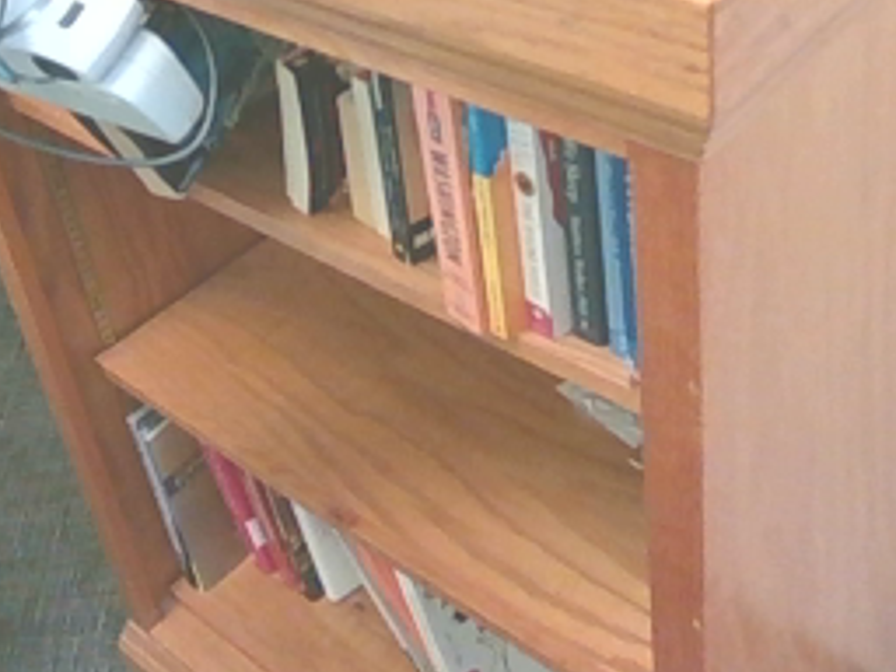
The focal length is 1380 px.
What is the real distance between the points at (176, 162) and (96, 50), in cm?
18.6
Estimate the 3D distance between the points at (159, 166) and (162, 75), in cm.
13.7
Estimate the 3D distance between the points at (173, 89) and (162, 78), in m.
0.01
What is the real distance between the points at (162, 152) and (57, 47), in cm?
16.6
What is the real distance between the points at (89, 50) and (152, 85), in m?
0.05
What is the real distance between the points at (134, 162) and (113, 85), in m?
0.17
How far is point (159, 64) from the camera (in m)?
0.87
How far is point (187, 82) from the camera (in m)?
0.89
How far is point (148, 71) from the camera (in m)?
0.87
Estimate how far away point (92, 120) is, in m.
0.99
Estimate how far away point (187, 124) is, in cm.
89.8
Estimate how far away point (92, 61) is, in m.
0.84
